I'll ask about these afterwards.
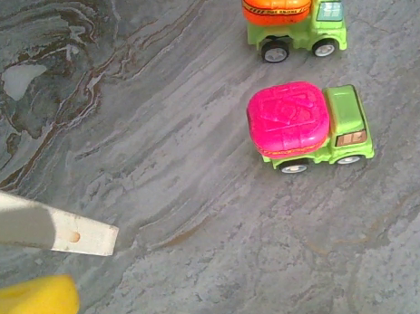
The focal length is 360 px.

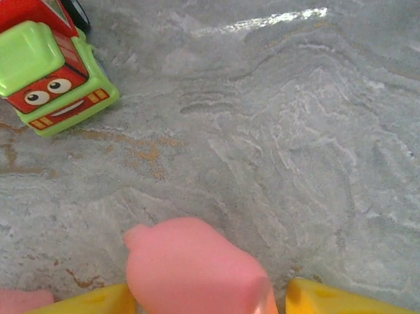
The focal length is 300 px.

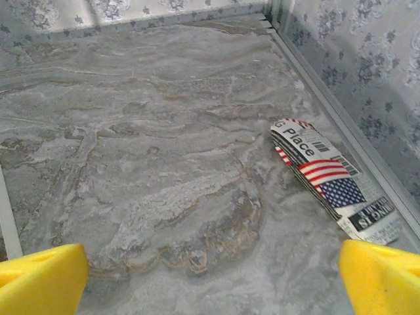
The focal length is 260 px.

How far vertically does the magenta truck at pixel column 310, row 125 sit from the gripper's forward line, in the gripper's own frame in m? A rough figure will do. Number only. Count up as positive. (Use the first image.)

0.03

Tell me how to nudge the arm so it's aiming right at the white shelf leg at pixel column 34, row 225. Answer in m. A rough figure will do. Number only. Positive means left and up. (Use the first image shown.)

(0.06, 0.02)

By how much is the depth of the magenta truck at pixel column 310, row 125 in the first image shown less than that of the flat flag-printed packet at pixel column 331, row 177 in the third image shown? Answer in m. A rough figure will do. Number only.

0.12

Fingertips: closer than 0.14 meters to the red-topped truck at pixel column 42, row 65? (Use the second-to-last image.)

Yes.

